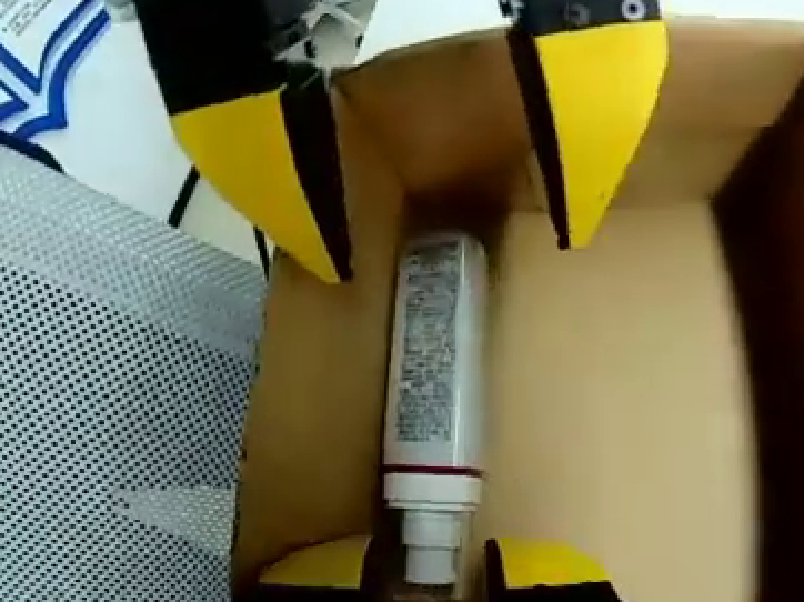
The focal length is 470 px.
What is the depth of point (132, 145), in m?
1.224
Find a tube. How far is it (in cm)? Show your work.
Location: (436, 376)
Edges: (386, 414), (484, 416)
Size in pixels = sqrt((484 - 386)^2 + (416 - 414)^2) = 98 px
Actual size ≈ 3.0 cm
Depth = focal length * actual size / size in pixels = 470 * 3.0 / 98 = 14.4 cm
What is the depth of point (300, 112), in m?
0.069
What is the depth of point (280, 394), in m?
0.097
